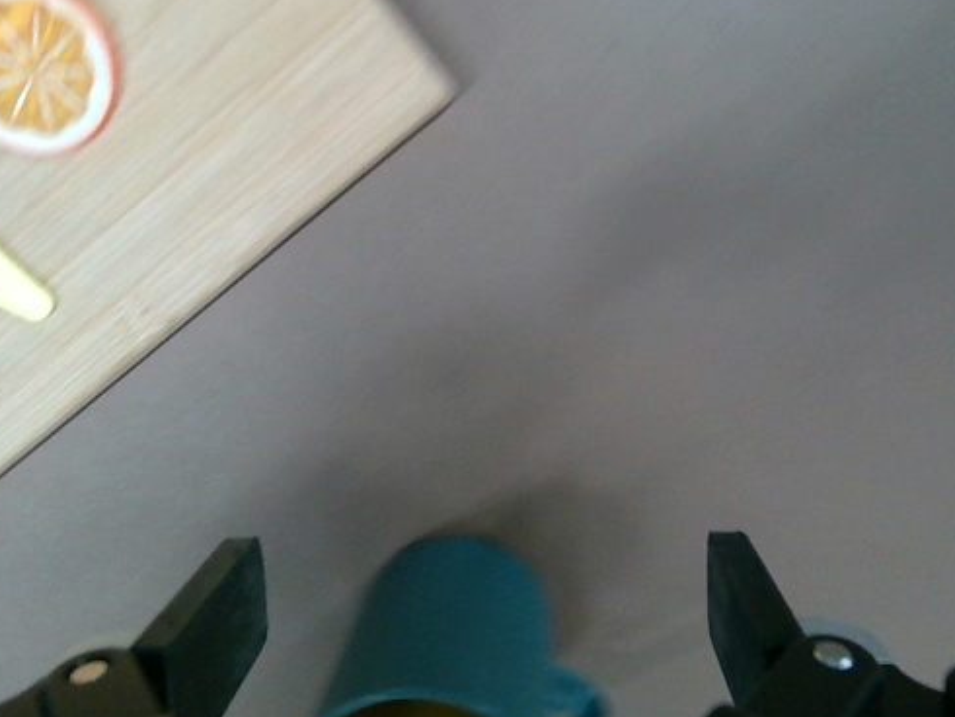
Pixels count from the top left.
**Question:** Which way should the end effector shift to line up with the cup, left or right?
**Answer:** left

**Question:** The handle near (x=577, y=700): how do the jaws need to move on all three axes to get there? (in cm)
**Answer:** right: 2.8 / down: 12.4 / forward: 12.0

**Question:** How far from the camera would you say the cup is? (in cm) Number only.
**Answer:** 22.9

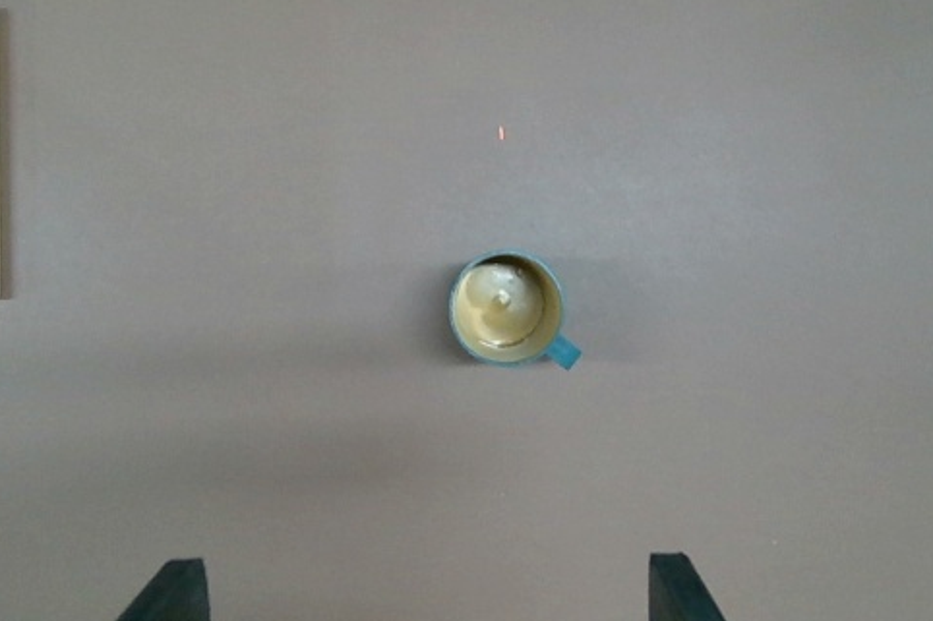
**Question:** Which way should the end effector shift to line up with the handle, left or right?
**Answer:** right

**Question:** How far from the camera would you say the handle is? (in cm) Number only.
**Answer:** 59.2

